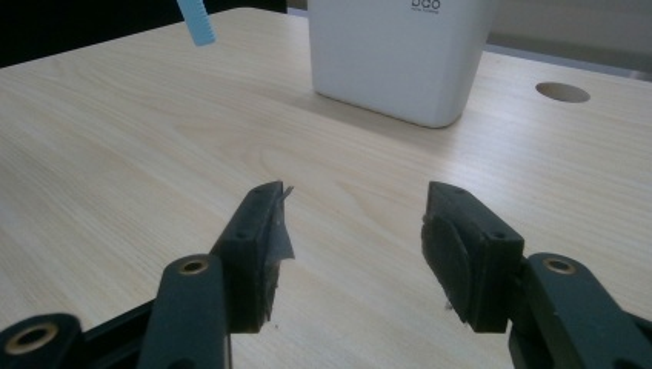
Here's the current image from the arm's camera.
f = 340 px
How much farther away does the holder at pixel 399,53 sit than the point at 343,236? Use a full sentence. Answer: Along the optical axis, the holder at pixel 399,53 is offset behind the point at 343,236 by 2.4 inches.
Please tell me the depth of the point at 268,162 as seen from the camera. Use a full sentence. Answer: From where the picture was taken, the point at 268,162 is about 9.8 inches away.
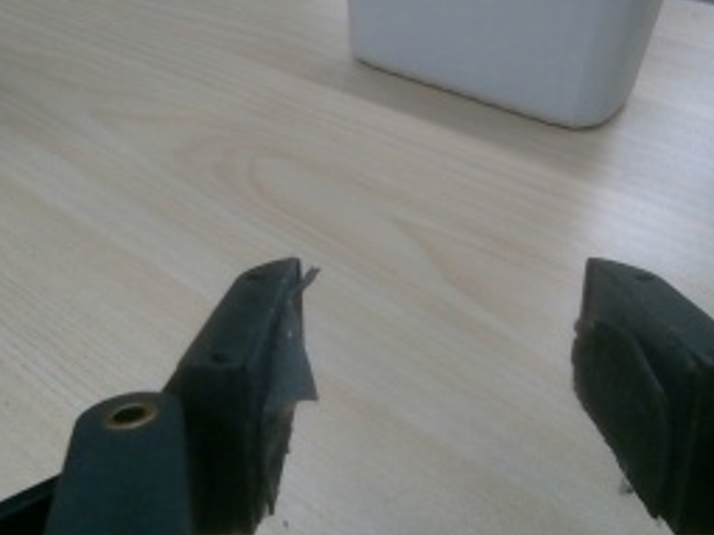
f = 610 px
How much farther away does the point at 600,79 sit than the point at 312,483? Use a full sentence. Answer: Along the optical axis, the point at 600,79 is offset behind the point at 312,483 by 4.0 inches.
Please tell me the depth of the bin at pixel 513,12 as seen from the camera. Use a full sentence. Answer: From where the picture was taken, the bin at pixel 513,12 is about 9.9 inches away.
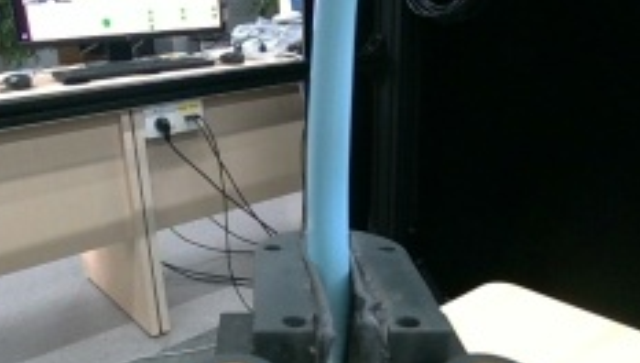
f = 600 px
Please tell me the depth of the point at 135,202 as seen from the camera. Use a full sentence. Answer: From where the picture was taken, the point at 135,202 is about 61.1 inches away.
